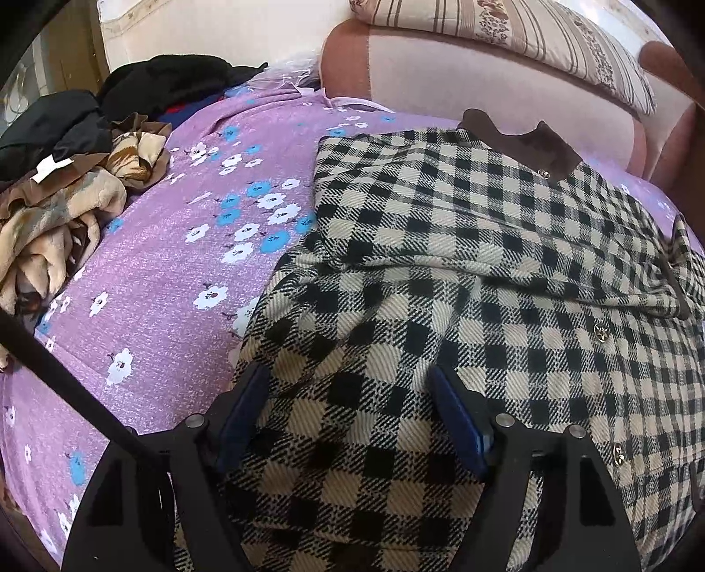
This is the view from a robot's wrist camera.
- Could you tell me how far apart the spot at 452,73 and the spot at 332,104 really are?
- roughly 0.238 meters
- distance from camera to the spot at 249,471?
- roughly 0.083 meters
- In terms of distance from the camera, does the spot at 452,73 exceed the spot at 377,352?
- yes
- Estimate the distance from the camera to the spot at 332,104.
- roughly 0.428 meters
